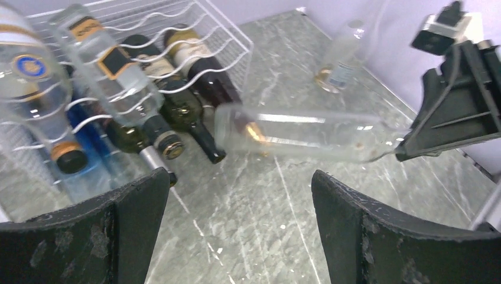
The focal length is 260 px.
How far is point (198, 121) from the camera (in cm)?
44.7
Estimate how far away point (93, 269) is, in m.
0.076
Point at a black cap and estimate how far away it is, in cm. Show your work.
Position in the image: (72, 162)
Edges: (67, 152), (77, 171)
Apparent size = √((77 - 67)² + (171 - 152)²) = 21 px
Actual size ≈ 2.3 cm
Depth = focal length × actual size / apparent size = 260 × 2.3 / 21 = 28.5 cm
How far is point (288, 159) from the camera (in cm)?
50.4
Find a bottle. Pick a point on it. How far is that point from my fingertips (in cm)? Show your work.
Where the fingertips would meet: pixel (239, 173), depth ≈ 14.9 cm
Bottle: pixel (129, 97), depth ≈ 30.8 cm
Ahead = object depth - fingertip depth = 30.8 - 14.9 = 15.9 cm
Right of the fingertips ≈ -14.0 cm
Down from the fingertips ≈ -7.3 cm
Total distance = √(ahead² + right² + down²) = √(15.9² + (-14.0)² + (-7.3)²) = 22.4 cm
